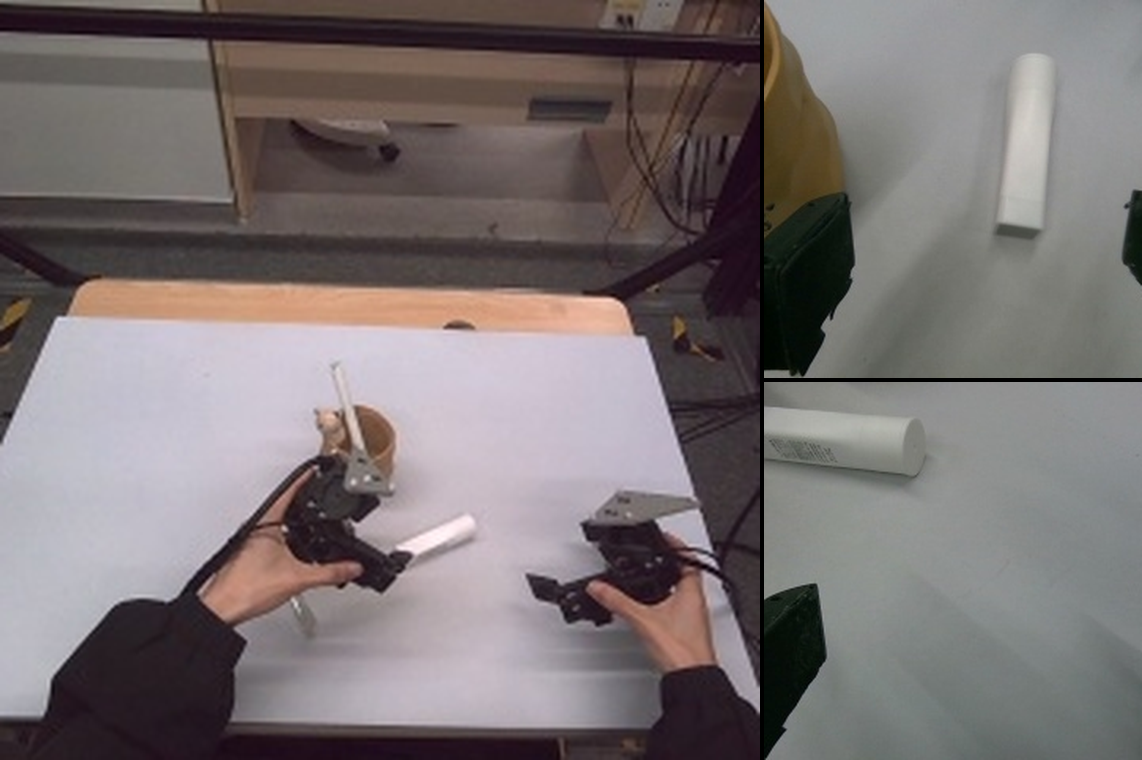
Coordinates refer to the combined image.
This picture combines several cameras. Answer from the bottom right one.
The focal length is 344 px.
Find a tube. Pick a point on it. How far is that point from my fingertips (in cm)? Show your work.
Where the fingertips would meet: at (984, 590), depth ≈ 11.2 cm
Tube: at (832, 442), depth ≈ 15.3 cm
Forward = object depth - fingertip depth = 15.3 - 11.2 = 4.1 cm
Right of the fingertips ≈ -6.5 cm
Down from the fingertips ≈ -6.4 cm
Distance = √(forward² + right² + down²) = √(4.1² + (-6.5)² + (-6.4)²) = 10.0 cm
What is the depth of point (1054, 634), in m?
0.119
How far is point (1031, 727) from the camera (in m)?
0.107
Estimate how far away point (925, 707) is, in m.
0.113
